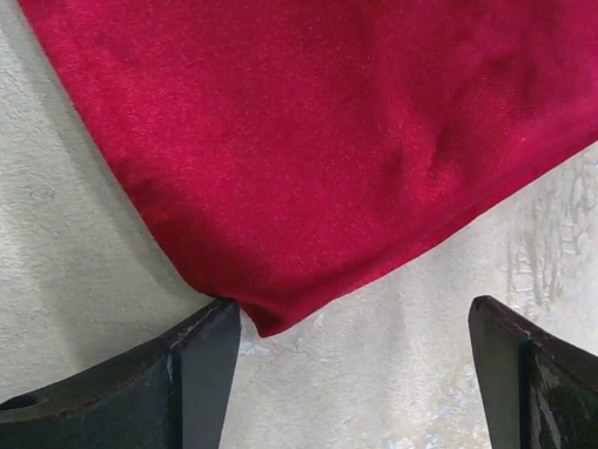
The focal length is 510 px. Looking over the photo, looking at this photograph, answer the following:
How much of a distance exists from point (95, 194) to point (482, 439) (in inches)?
7.92

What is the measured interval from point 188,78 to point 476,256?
13.0 centimetres

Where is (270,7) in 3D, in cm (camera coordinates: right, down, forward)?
(-0.7, -5.7, 14.0)

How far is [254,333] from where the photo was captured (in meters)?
0.16

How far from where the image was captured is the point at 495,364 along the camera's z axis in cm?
11.9

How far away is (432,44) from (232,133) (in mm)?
74

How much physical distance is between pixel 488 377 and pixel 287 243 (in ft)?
0.23

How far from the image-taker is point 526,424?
0.10m

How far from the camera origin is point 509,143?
18.2 cm

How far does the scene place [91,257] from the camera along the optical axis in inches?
5.36

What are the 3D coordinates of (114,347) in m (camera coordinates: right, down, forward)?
(-0.050, 0.034, 0.144)

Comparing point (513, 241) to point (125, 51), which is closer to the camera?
point (125, 51)

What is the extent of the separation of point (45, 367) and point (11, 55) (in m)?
0.07

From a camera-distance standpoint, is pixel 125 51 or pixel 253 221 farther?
pixel 253 221

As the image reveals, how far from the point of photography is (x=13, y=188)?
4.94 inches

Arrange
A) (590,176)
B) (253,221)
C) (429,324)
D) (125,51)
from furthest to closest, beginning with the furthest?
(590,176) → (429,324) → (253,221) → (125,51)

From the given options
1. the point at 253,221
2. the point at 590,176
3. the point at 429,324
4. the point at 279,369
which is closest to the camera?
the point at 253,221

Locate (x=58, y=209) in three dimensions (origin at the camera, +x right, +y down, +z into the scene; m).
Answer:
(-0.058, -0.003, 0.131)

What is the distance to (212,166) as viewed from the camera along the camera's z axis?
14.1 centimetres

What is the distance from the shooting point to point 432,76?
16.7 cm

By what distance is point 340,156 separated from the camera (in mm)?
157

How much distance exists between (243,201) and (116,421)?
7.8 centimetres

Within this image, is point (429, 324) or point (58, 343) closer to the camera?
point (58, 343)
